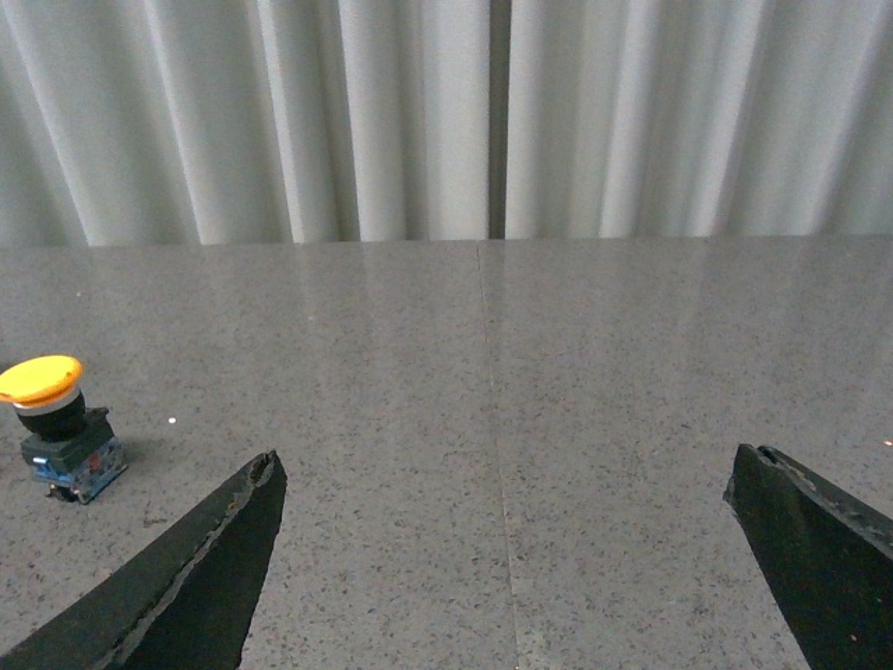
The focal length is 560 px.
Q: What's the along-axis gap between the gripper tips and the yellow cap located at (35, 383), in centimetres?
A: 15.0 cm
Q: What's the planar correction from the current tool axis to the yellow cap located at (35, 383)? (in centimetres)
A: 21.3 cm left; 8.5 cm down
